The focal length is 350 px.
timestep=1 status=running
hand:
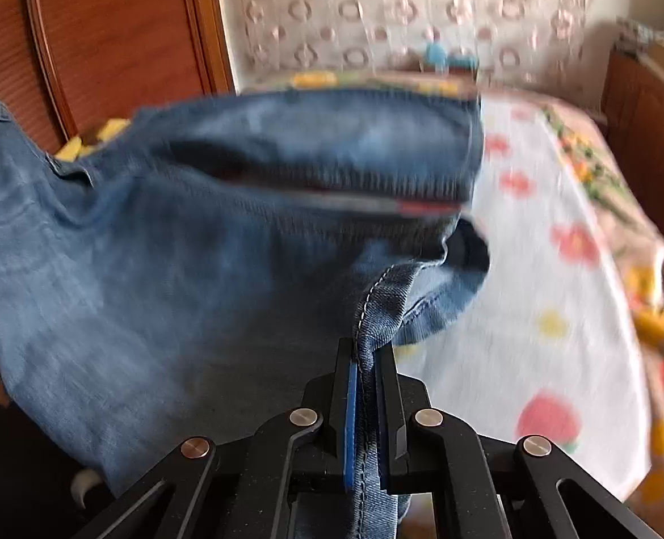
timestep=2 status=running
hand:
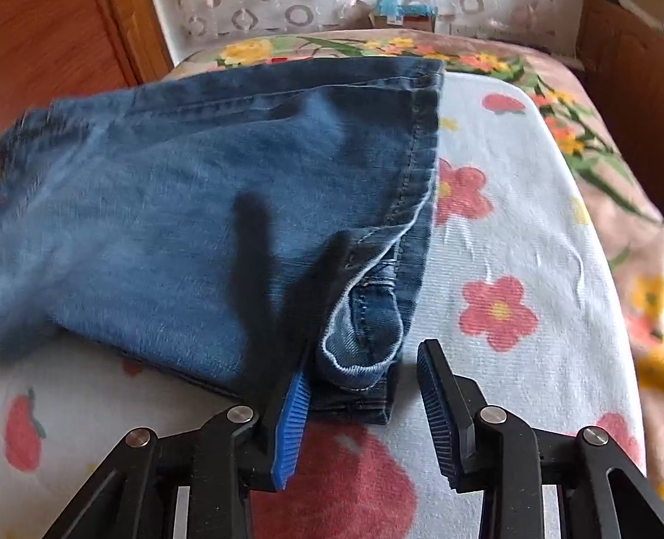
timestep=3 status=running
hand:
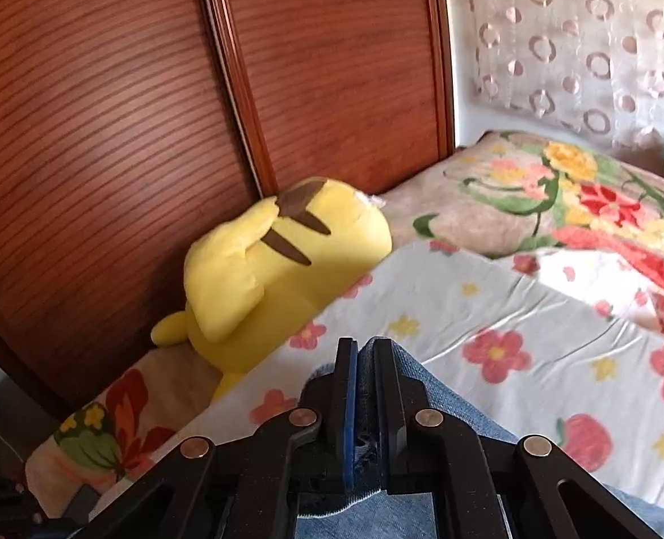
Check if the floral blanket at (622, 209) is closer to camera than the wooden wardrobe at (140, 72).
nope
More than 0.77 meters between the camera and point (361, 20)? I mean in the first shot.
yep
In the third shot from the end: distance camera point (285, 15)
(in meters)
It's roughly 1.78 meters from the lens.
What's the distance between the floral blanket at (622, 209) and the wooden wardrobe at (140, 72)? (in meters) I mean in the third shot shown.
Around 1.20 meters, point to point.
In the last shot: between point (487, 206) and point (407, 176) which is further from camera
Point (407, 176) is more distant.
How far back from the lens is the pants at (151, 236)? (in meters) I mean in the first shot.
It's 0.21 meters away.
